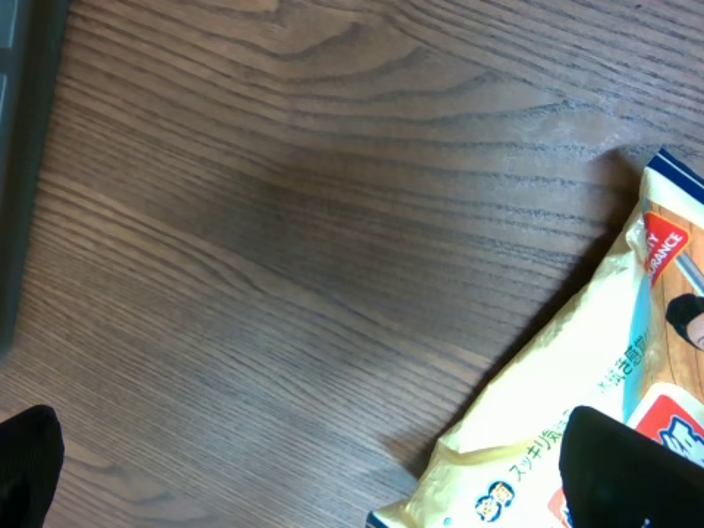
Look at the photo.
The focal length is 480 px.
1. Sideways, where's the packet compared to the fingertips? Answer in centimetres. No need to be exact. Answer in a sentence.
In the left-right direction, the packet is displaced from the claw by 14cm to the right.
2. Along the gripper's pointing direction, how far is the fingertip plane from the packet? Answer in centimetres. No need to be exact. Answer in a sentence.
The approach depth from the fingertips to the packet is about 8cm.
